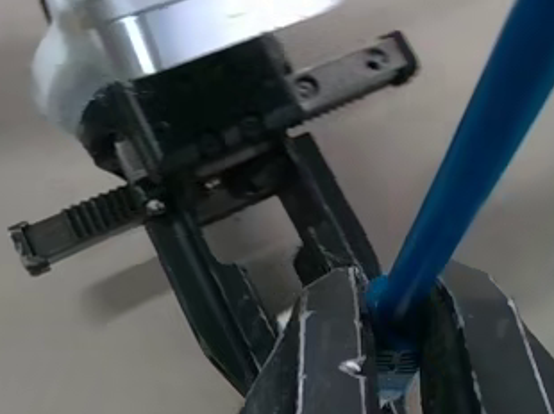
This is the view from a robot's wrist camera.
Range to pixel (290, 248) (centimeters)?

20.0 centimeters.

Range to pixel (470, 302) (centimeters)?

7.8 centimeters.

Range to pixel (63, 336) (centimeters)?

18.9 centimeters.

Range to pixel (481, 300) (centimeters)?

7.8 centimeters.

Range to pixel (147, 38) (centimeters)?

13.1 centimeters.

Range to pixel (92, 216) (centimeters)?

17.6 centimeters.

